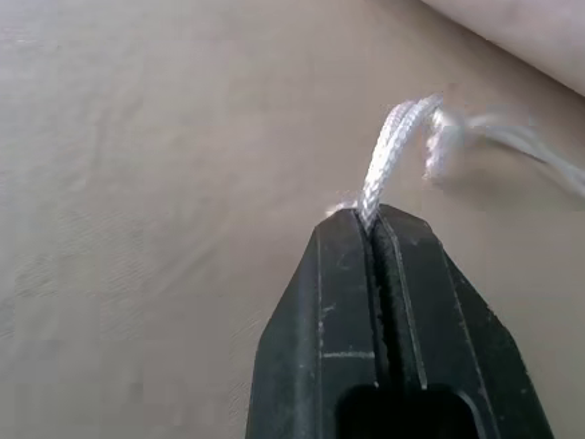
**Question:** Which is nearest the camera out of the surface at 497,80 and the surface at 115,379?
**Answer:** The surface at 115,379

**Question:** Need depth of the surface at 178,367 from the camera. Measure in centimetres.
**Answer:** 9.4 centimetres

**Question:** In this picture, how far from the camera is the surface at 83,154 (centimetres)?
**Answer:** 11.7 centimetres

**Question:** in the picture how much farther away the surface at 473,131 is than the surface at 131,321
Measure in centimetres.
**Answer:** 4.1 centimetres

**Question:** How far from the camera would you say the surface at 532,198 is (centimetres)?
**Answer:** 12.8 centimetres

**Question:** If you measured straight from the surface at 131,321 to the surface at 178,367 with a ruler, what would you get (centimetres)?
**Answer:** 1.2 centimetres

